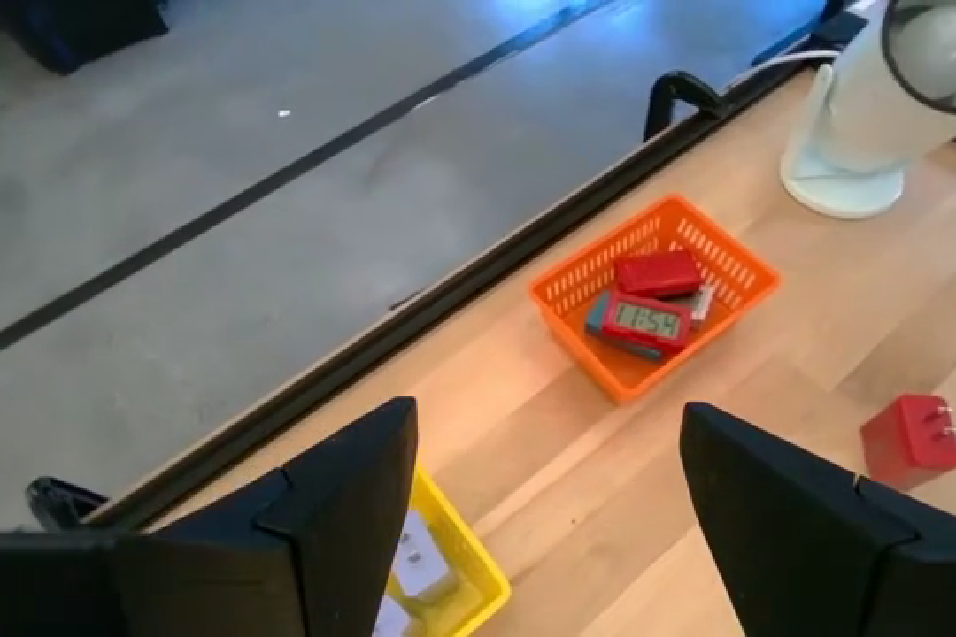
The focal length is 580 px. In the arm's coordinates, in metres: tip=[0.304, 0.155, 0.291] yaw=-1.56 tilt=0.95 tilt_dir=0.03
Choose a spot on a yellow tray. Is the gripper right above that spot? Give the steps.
Yellow tray: at (459, 549)
Spot straight below the gripper: (527, 623)
Offset right in the picture ≈ -0.042 m
Offset up in the picture ≈ 0.039 m
Picture right, in the arm's axes = (cos(yaw), sin(yaw)) = (cos(-1.56), sin(-1.56)) = (0.011, -1.000)
Picture up, in the arm's axes = (-sin(yaw), cos(yaw)) = (1.000, 0.011)
Move = offset right · picture right + offset up · picture up = -0.042 · (0.011, -1.000) + 0.039 · (1.000, 0.011) = (0.039, 0.042) m
Target = tip + move = (0.304, 0.155) + (0.039, 0.042) = (0.343, 0.197) m
Distance to move = √(0.039² + 0.042²) = 0.057 m
Lined up (within 0.02 m)? 0.057 ≥ 0.02, so no
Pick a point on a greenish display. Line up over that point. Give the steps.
Greenish display: at (636, 317)
Spot straight below the gripper: (527, 623)
Offset right in the picture ≈ 0.089 m
Offset up in the picture ≈ 0.201 m
Picture right, in the arm's axes = (cos(yaw), sin(yaw)) = (cos(-1.56), sin(-1.56)) = (0.011, -1.000)
Picture up, in the arm's axes = (-sin(yaw), cos(yaw)) = (1.000, 0.011)
Move = offset right · picture right + offset up · picture up = 0.089 · (0.011, -1.000) + 0.201 · (1.000, 0.011) = (0.202, -0.087) m
Target = tip + move = (0.304, 0.155) + (0.202, -0.087) = (0.506, 0.068) m
Distance to move = √(0.202² + (-0.087)²) = 0.220 m
Lined up to begin with (within 0.02 m)? 0.220 ≥ 0.02, so no
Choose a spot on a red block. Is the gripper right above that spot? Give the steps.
Red block: at (910, 445)
Spot straight below the gripper: (527, 623)
Offset right in the picture ≈ 0.237 m
Offset up in the picture ≈ 0.087 m
Picture right, in the arm's axes = (cos(yaw), sin(yaw)) = (cos(-1.56), sin(-1.56)) = (0.011, -1.000)
Picture up, in the arm's axes = (-sin(yaw), cos(yaw)) = (1.000, 0.011)
Move = offset right · picture right + offset up · picture up = 0.237 · (0.011, -1.000) + 0.087 · (1.000, 0.011) = (0.090, -0.236) m
Target = tip + move = (0.304, 0.155) + (0.090, -0.236) = (0.394, -0.081) m
Distance to move = √(0.090² + (-0.236)²) = 0.253 m
Lined up (within 0.02 m)? 0.253 ≥ 0.02, so no
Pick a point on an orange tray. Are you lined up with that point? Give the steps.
Orange tray: at (671, 227)
Spot straight below the gripper: (527, 623)
Offset right in the picture ≈ 0.129 m
Offset up in the picture ≈ 0.287 m
Picture right, in the arm's axes = (cos(yaw), sin(yaw)) = (cos(-1.56), sin(-1.56)) = (0.011, -1.000)
Picture up, in the arm's axes = (-sin(yaw), cos(yaw)) = (1.000, 0.011)
Move = offset right · picture right + offset up · picture up = 0.129 · (0.011, -1.000) + 0.287 · (1.000, 0.011) = (0.288, -0.126) m
Target = tip + move = (0.304, 0.155) + (0.288, -0.126) = (0.592, 0.029) m
Distance to move = √(0.288² + (-0.126)²) = 0.314 m
Lined up (within 0.02 m)? 0.314 ≥ 0.02, so no
